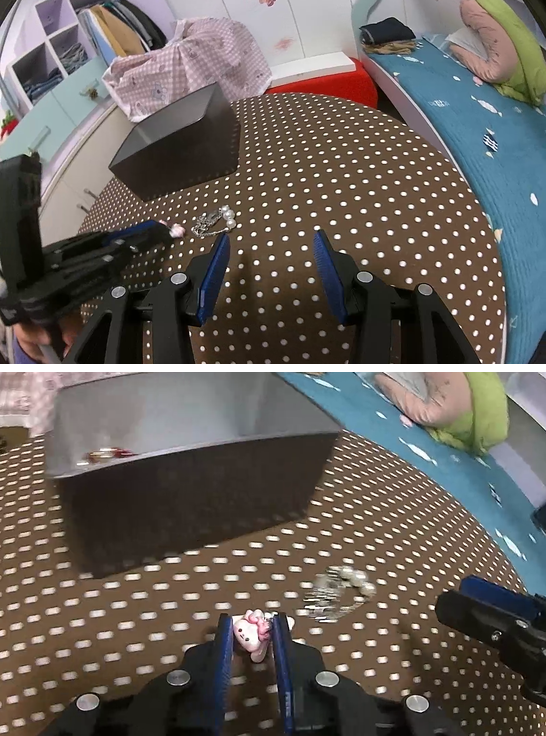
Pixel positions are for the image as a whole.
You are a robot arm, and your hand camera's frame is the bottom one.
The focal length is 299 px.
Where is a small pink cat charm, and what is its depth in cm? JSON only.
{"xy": [250, 636], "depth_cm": 12.9}
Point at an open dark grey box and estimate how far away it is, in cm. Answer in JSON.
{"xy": [195, 495], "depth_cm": 13.1}
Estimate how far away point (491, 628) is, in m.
0.102
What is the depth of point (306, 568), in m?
0.172
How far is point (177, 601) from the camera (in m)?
0.144
